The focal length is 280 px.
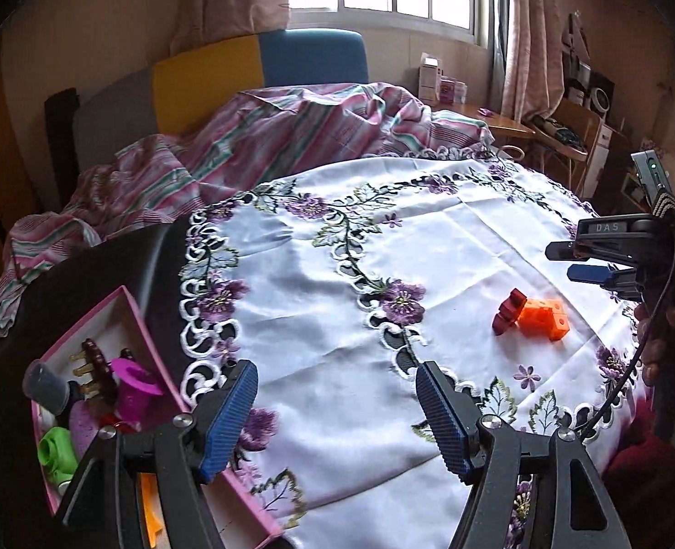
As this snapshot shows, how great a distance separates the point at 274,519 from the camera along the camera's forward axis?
5.15 inches

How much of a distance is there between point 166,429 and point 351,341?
19.3 cm

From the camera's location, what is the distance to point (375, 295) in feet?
0.94

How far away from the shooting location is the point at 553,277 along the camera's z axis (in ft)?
0.98

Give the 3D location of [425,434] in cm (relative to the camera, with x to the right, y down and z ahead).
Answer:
(6.6, 11.9, 17.9)

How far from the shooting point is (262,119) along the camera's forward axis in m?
0.61

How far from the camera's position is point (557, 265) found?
1.039 feet

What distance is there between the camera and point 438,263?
1.059 feet

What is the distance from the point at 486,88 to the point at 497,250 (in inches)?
61.68

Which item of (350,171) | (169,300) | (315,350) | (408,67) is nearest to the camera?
(315,350)

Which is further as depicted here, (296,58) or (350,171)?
(296,58)

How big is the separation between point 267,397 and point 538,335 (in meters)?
0.28

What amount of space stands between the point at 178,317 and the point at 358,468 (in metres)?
0.23

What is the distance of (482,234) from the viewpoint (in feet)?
1.20

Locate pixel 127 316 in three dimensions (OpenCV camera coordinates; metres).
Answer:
(-0.243, 0.045, 0.256)

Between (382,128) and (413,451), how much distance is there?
0.61 metres

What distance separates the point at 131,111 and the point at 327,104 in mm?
703

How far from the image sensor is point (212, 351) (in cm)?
23.4

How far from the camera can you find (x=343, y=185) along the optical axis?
461 millimetres

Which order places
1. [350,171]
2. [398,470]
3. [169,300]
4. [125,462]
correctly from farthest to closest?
[350,171] > [169,300] > [398,470] > [125,462]

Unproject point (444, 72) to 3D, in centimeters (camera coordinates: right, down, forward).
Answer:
(56.3, -107.8, 112.7)

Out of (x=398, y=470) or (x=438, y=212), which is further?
(x=438, y=212)

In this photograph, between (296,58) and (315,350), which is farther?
(296,58)
